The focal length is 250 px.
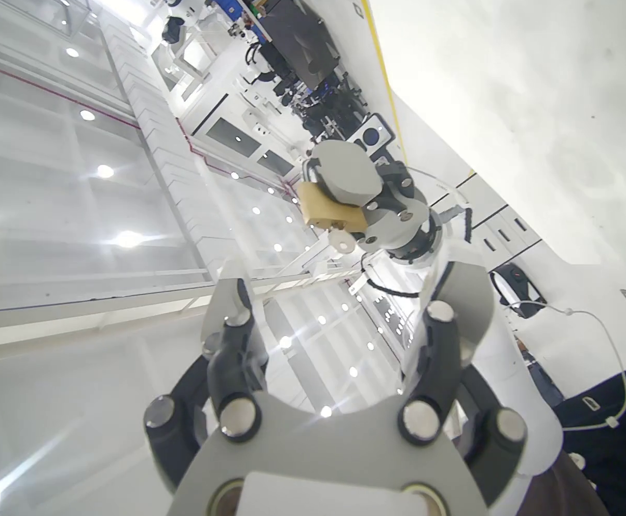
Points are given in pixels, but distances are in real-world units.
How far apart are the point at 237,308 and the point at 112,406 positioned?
332.4cm

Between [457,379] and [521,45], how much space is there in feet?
1.119

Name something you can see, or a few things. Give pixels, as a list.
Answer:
- key [342, 240]

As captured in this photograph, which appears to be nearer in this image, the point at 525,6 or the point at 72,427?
the point at 525,6

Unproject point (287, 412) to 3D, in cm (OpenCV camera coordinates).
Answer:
(-0.7, 4.3, 7.0)

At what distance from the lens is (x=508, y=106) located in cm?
30.3

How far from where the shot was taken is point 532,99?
10.30 inches

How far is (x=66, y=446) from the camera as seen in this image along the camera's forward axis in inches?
78.36

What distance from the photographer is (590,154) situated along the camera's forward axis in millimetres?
245

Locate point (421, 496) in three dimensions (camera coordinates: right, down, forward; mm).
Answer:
(24, 52, 52)

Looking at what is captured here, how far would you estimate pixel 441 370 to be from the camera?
0.246 feet

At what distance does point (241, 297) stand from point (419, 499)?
88mm

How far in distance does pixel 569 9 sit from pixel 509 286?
11.192 ft

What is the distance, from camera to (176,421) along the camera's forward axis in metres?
0.080

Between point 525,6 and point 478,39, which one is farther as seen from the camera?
point 478,39

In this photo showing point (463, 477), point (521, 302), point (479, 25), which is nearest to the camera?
point (463, 477)

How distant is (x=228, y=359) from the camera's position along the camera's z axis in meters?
0.086

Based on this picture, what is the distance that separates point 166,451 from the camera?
0.074 m
